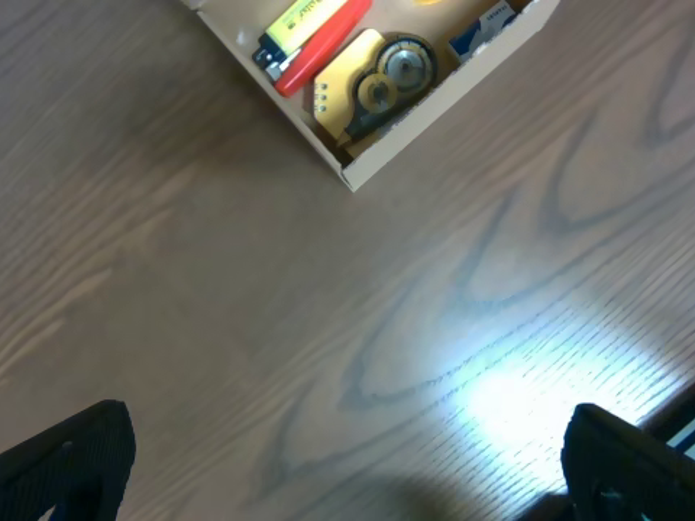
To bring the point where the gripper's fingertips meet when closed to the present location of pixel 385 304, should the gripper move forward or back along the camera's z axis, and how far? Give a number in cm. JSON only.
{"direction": "forward", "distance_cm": 27.9}

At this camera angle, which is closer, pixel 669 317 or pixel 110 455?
pixel 110 455

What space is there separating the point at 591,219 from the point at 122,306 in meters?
0.384

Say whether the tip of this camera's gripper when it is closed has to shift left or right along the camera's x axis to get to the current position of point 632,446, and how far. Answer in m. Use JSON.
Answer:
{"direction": "right", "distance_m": 0.047}

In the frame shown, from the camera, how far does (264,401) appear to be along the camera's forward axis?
385 mm

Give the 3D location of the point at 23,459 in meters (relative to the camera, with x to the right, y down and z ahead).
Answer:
(-0.047, 0.029, 0.067)

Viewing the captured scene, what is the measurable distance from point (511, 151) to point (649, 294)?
0.492ft

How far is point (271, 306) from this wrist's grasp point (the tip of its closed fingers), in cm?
29.4

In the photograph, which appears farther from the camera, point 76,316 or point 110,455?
point 76,316

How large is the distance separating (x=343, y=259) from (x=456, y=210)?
0.096m

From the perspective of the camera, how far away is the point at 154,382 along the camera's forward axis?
0.394 metres

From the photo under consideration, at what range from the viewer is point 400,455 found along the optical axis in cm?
37.5

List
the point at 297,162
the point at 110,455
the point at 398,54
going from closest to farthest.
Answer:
1. the point at 110,455
2. the point at 398,54
3. the point at 297,162

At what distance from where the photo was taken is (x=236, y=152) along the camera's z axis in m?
0.383

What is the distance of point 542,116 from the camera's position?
360mm

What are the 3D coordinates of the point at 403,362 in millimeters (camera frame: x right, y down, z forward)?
(44, 81, 374)

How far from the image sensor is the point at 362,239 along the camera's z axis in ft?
1.230

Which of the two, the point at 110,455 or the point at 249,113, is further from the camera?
the point at 249,113

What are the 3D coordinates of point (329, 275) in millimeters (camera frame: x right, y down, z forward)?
(-15, 12, 378)

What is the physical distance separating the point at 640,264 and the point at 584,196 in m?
0.066

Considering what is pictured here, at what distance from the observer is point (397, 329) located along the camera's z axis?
37.4 cm

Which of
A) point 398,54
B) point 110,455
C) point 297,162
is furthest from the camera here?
point 297,162

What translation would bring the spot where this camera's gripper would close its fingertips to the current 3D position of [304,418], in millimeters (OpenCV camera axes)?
(-33, 95, 287)

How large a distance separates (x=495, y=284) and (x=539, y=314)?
4.0 centimetres

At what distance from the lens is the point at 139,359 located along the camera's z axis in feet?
1.294

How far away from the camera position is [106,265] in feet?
1.298

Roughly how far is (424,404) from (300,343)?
11.0 cm
